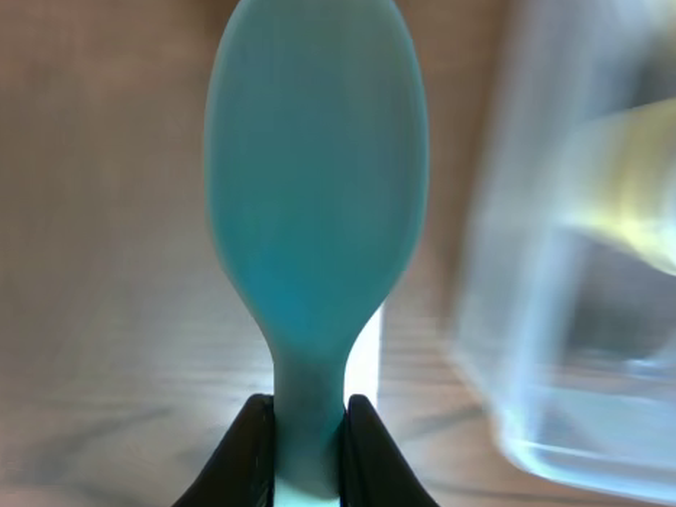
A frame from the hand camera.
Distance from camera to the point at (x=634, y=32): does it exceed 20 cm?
Yes
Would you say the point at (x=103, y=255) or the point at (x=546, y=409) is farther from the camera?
The point at (x=546, y=409)
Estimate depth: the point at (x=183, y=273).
Approximately 24.9 cm
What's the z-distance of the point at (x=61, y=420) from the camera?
Approximately 25.1 cm
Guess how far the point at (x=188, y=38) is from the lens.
Approximately 23.0 cm
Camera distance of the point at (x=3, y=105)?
Approximately 21.9 cm
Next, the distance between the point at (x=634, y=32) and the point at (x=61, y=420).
Approximately 38.4 cm
